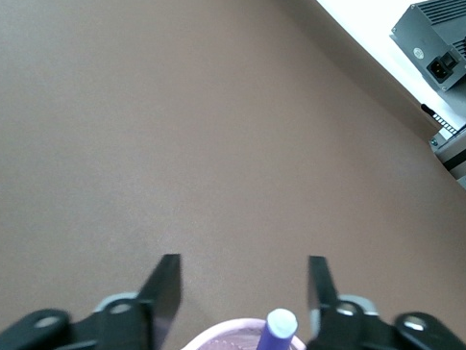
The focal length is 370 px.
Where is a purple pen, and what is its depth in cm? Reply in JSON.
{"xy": [274, 337], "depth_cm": 14.9}
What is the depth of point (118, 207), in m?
0.297
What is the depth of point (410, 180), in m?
0.395
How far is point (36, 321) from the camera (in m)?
0.104
